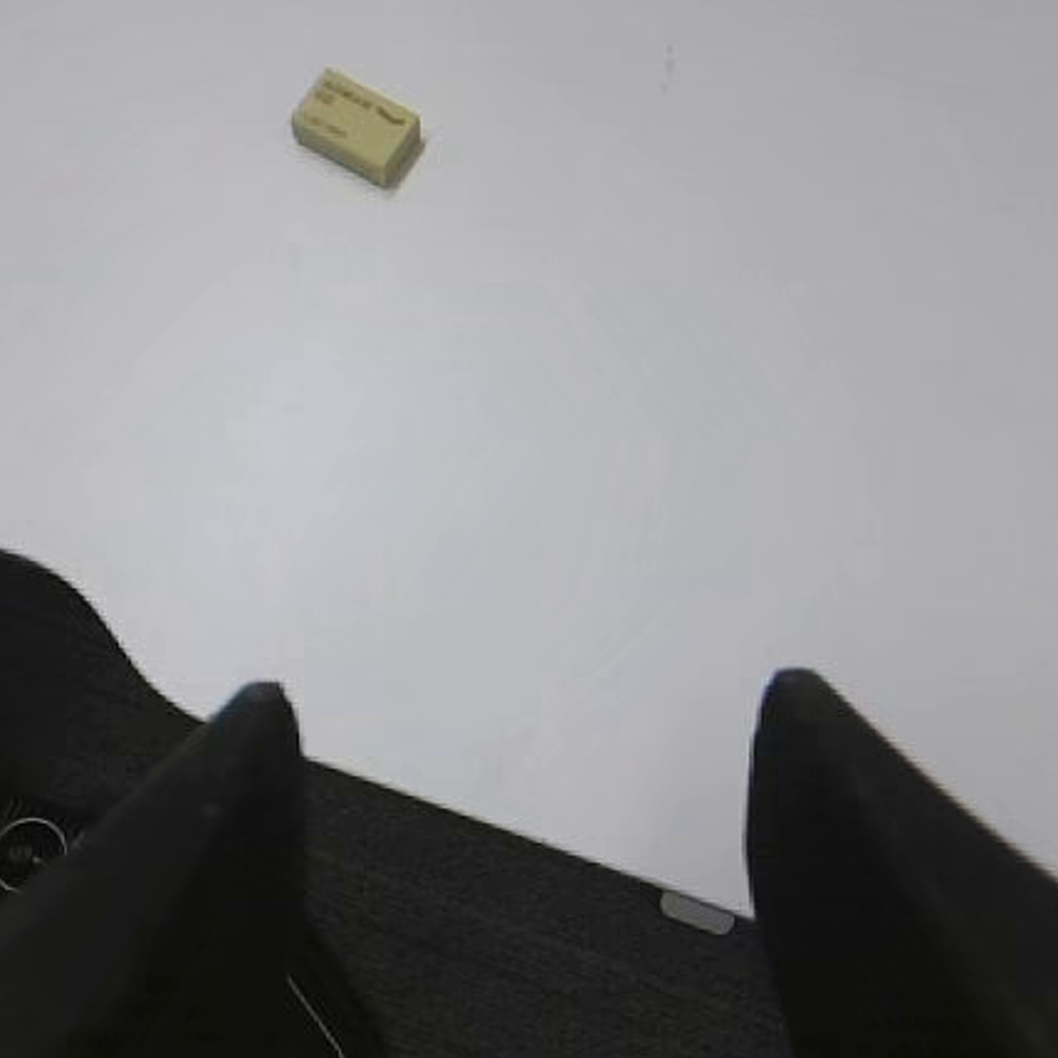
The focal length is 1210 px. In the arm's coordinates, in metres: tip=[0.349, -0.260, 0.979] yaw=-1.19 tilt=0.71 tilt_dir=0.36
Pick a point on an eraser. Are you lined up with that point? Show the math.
Eraser: at (357, 127)
Going straight down, the gripper lands at: (511, 827)
Offset right in the picture ≈ -0.043 m
Offset up in the picture ≈ 0.197 m
Picture right, in the arm's axes = (cos(yaw), sin(yaw)) = (cos(-1.19), sin(-1.19)) = (0.372, -0.928)
Picture up, in the arm's axes = (-sin(yaw), cos(yaw)) = (0.928, 0.372)
Move = offset right × picture right + offset up × picture up = -0.043 × (0.372, -0.928) + 0.197 × (0.928, 0.372) = (0.167, 0.113) m
Goal = tip + move = (0.349, -0.260) + (0.167, 0.113) = (0.516, -0.147) m
Length of the move = √(0.167² + 0.113²) = 0.202 m
Lined up (within 0.02 m)? 0.202 ≥ 0.02, so no
